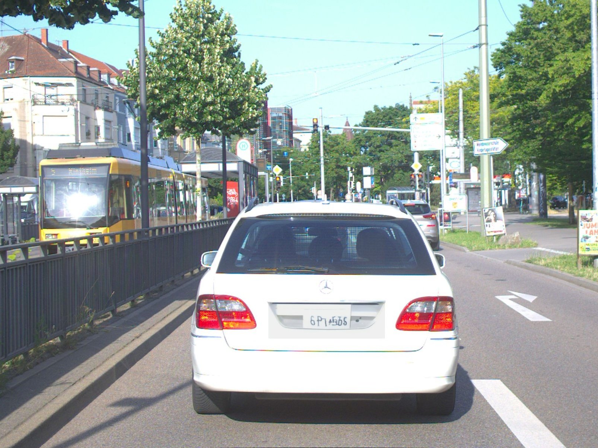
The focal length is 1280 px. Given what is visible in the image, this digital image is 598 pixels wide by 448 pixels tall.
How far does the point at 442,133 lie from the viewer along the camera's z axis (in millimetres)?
67600

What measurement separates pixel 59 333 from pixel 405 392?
4407 mm

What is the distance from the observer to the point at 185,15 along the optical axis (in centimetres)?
2935

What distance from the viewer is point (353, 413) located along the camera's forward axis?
8.74m

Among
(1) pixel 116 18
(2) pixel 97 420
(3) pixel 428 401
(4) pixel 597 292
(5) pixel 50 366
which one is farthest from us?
(4) pixel 597 292

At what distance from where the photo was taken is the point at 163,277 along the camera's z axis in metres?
17.9

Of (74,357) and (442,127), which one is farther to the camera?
(442,127)

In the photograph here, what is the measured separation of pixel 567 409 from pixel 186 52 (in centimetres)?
2080

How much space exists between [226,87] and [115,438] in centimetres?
2137

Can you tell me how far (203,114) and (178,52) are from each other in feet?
5.02

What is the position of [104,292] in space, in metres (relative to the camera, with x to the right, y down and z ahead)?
(-2.01, 0.71, 13.26)

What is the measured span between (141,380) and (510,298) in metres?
9.53

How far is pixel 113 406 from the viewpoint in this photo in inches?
365

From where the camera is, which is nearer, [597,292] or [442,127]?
[597,292]

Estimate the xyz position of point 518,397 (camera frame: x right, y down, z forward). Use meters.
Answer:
(1.68, 1.33, 9.80)

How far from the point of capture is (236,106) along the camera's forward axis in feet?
95.2

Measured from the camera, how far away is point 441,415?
26.9 ft

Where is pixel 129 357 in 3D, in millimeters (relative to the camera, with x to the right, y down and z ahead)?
(-1472, 1149, 11142)

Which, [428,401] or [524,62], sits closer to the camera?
[428,401]

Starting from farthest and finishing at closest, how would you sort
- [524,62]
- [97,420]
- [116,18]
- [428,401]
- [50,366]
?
[524,62] → [116,18] → [50,366] → [97,420] → [428,401]

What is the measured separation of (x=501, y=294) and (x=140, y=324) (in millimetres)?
7674

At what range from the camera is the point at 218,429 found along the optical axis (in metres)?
8.31

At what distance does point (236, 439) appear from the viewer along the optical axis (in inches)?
316
